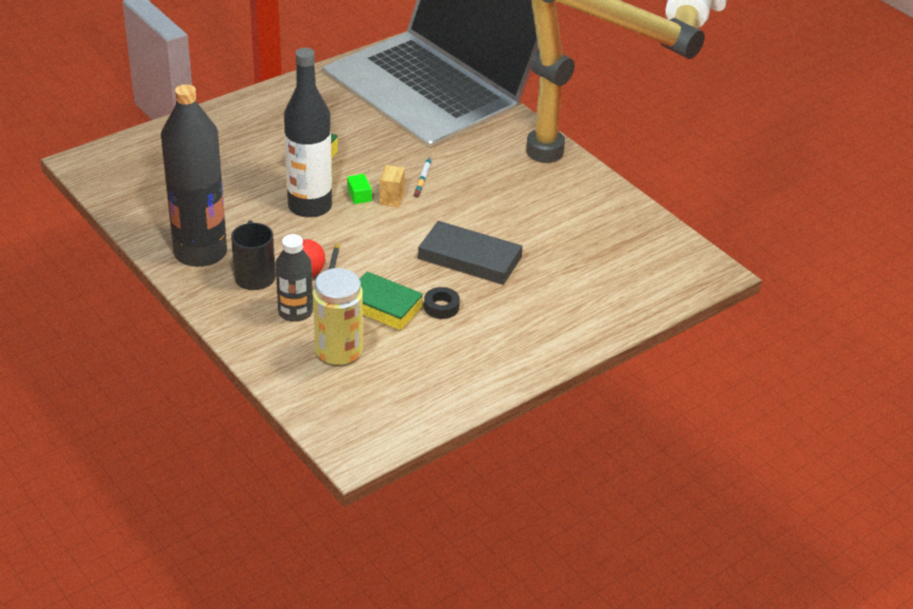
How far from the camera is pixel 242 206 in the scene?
2604 millimetres

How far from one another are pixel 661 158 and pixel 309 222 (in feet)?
6.078

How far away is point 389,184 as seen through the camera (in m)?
2.588

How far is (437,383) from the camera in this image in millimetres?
2291

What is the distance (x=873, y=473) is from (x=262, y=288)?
5.158 feet

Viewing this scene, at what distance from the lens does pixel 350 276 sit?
225.7cm

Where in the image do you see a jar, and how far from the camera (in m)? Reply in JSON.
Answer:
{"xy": [338, 316], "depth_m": 2.242}

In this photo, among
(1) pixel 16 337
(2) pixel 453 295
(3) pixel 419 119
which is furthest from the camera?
(1) pixel 16 337

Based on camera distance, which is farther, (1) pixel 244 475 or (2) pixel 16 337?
(2) pixel 16 337

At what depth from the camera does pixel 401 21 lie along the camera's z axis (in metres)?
4.727

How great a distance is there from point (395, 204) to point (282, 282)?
1.144ft

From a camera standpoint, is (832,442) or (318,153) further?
(832,442)

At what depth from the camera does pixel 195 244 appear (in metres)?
2.445

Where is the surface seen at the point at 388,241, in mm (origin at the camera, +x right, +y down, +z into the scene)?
(-114, -106, 2546)

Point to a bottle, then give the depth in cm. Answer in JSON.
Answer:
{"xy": [307, 143], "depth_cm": 248.7}

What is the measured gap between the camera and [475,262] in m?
2.470

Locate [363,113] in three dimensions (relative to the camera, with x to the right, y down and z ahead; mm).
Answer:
(-173, -355, 2831)

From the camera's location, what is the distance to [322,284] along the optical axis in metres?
2.241

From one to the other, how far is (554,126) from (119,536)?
4.103 ft
